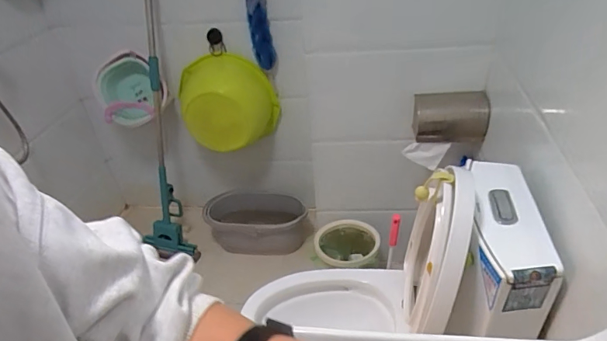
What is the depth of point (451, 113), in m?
1.28
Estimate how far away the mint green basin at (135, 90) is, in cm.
172.6
